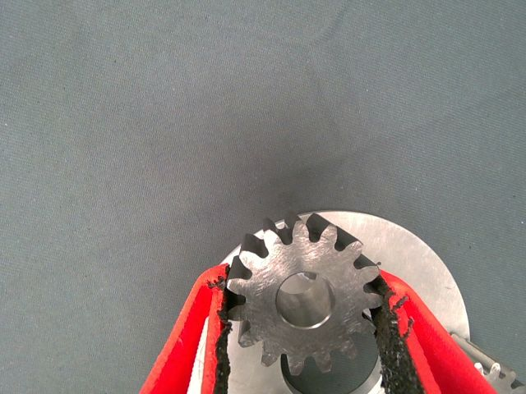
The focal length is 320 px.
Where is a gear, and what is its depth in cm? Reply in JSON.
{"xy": [320, 290], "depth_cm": 9.1}
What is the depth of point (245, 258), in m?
0.080
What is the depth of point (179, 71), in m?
0.145
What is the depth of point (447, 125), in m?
0.161
